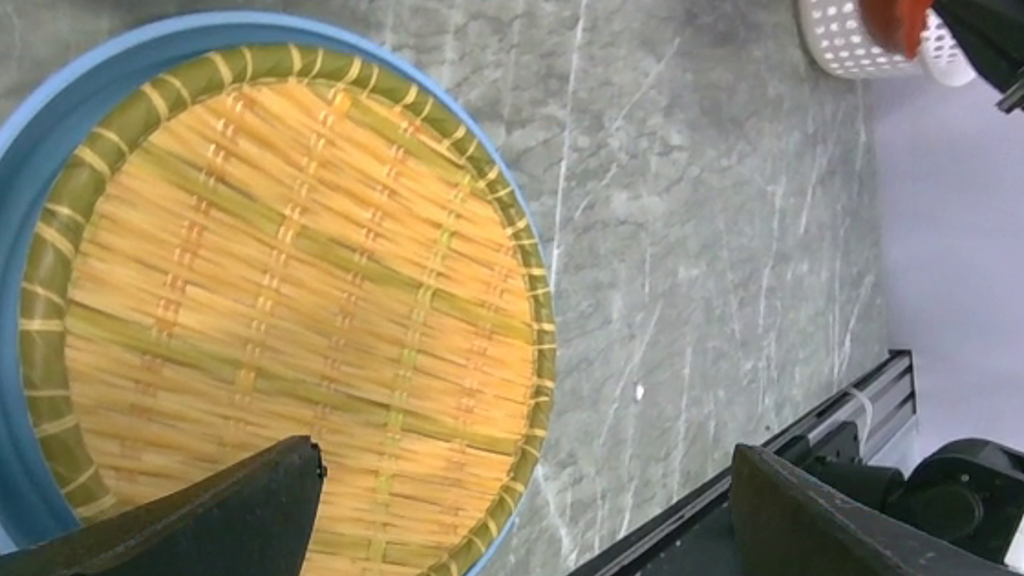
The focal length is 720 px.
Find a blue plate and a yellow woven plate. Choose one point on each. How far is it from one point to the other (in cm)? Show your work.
Blue plate: at (19, 509), depth: about 16.0 cm
Yellow woven plate: at (280, 249), depth: about 21.5 cm
Difference across the image: about 7.9 cm
Depth difference = 21.5 - 16.0 = 5.5 cm
Distance = sqrt(difference across the image^2 + depth difference^2) = sqrt(7.9^2 + 5.5^2) = 9.6 cm
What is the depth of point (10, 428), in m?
0.16
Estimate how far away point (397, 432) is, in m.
0.24
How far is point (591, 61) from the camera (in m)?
0.36
